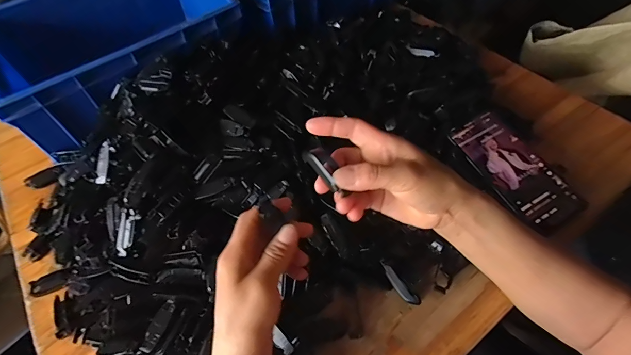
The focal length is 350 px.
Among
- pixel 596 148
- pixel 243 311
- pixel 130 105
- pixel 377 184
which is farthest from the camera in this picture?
pixel 596 148

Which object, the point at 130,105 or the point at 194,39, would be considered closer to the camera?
the point at 130,105

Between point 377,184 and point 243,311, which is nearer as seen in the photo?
point 243,311

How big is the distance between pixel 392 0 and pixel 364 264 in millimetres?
550

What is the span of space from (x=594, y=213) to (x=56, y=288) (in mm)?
606

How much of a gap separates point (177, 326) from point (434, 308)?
0.255m

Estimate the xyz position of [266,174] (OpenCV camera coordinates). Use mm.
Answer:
(-56, -3, 399)

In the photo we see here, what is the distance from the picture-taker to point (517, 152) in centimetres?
42.6

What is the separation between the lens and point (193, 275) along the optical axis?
1.168 ft

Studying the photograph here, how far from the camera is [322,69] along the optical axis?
1.577 feet

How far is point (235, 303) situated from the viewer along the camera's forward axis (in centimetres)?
24.8

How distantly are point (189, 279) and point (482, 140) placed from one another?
0.380m

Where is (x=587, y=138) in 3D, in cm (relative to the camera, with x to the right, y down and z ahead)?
(37.5, -5.4, 47.6)

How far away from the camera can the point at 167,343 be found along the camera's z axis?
1.051 ft

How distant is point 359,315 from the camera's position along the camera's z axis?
352 mm

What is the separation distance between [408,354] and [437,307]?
5.6 centimetres

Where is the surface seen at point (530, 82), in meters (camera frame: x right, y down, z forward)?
(0.338, -0.148, 0.543)

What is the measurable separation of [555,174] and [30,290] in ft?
2.033

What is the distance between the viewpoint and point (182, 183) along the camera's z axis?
380 mm

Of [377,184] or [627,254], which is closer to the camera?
[377,184]

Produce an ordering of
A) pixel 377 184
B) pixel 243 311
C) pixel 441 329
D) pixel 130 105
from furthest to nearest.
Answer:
pixel 130 105
pixel 441 329
pixel 377 184
pixel 243 311

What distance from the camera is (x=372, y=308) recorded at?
355 mm

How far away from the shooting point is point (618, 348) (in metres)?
0.293
